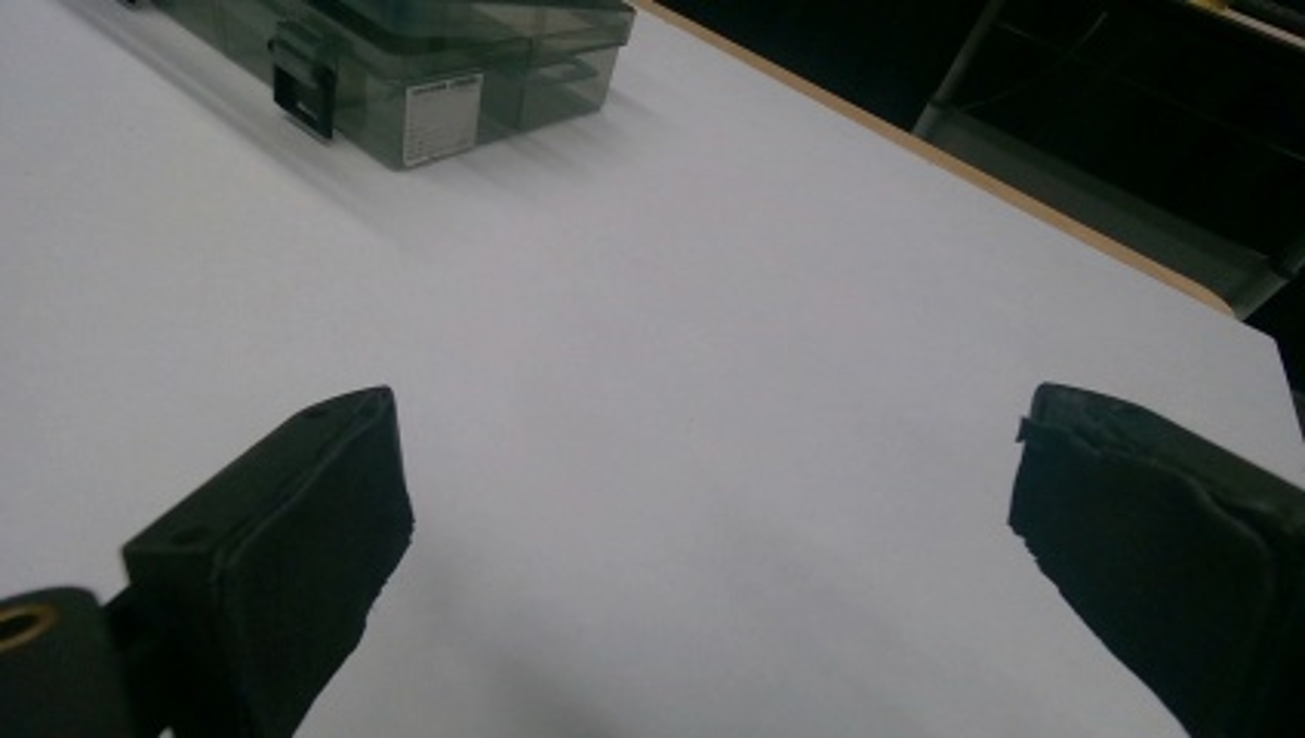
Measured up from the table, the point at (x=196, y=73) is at 0 millimeters.
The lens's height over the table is 133 millimeters.
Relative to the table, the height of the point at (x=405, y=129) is 17 millimeters.
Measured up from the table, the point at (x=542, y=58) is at 36 millimeters.
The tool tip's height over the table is 57 millimeters.
